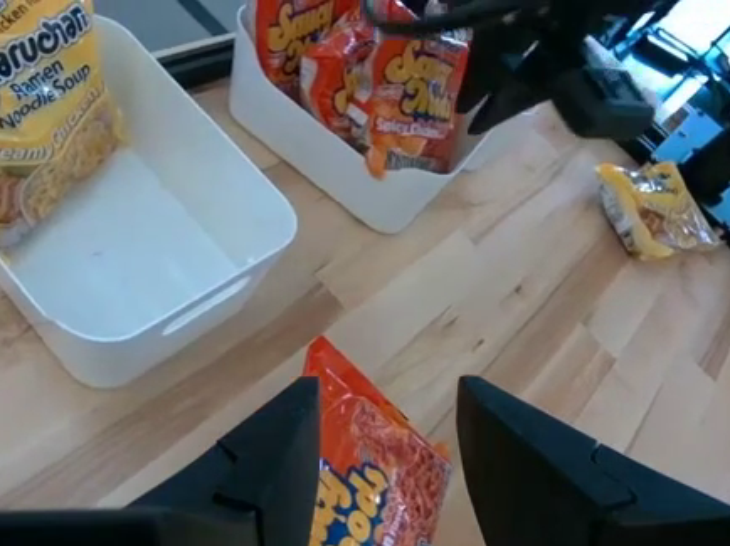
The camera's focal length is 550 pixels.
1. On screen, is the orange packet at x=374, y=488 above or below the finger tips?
Below
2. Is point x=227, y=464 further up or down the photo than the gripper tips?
Down
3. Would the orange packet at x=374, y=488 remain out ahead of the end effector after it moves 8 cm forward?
Yes
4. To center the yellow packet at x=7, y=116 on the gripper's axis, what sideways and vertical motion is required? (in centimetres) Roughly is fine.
Left 17 cm, up 5 cm
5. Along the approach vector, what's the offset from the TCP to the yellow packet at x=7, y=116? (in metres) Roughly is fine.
Approximately 0.19 m
